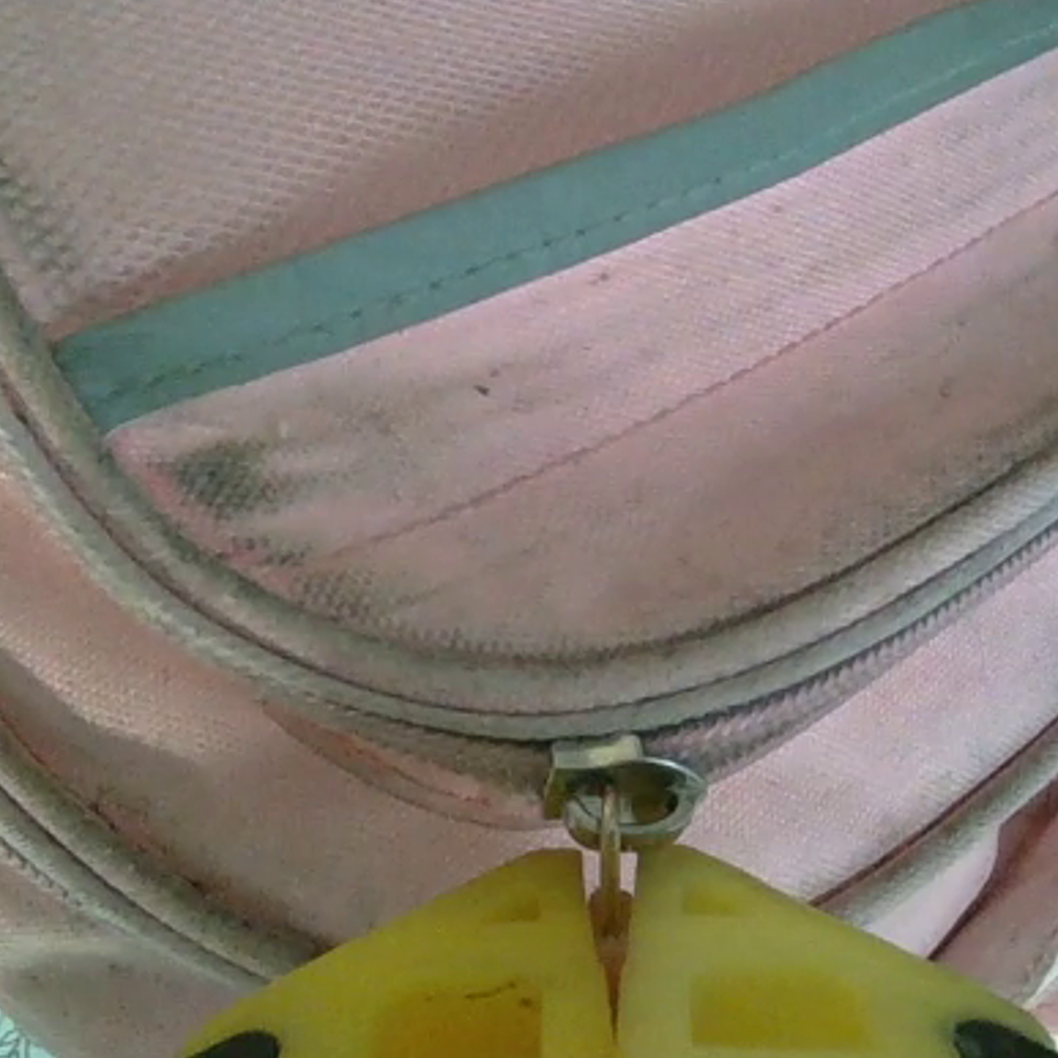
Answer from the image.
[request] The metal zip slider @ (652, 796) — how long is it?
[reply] 1.4 centimeters
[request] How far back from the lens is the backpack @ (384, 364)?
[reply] 9.6 centimeters
